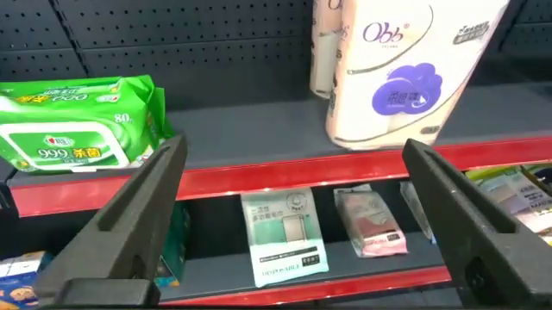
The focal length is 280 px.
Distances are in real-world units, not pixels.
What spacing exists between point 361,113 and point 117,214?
29.8cm

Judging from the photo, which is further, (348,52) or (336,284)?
(336,284)

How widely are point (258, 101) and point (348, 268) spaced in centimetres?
44.2

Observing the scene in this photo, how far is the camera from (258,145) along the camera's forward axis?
387 millimetres

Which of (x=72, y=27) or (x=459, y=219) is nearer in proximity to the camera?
(x=459, y=219)

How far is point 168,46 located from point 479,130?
1.726ft

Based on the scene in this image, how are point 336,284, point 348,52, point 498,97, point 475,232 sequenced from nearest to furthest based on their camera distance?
point 475,232
point 348,52
point 498,97
point 336,284

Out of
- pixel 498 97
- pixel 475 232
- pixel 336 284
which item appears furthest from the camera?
pixel 336 284

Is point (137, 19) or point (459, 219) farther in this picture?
point (137, 19)

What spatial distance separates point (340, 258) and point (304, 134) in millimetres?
399

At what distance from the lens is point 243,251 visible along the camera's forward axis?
0.689 m

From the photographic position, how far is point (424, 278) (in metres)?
0.679

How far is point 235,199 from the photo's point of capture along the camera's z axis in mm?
778

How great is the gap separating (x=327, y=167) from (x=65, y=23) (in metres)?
0.510

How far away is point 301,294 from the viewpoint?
63.5 cm

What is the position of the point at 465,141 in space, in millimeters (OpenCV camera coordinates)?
(249, -22, 375)

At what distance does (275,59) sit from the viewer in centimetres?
55.6

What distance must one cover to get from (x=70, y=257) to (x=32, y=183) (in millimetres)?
358

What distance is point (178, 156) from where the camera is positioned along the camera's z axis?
0.125m

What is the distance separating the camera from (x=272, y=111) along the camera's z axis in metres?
0.449

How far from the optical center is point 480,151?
387 mm

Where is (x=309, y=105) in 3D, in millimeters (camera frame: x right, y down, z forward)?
(53, -86, 461)

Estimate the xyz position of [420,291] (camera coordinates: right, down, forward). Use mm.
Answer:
(498, 461, 983)
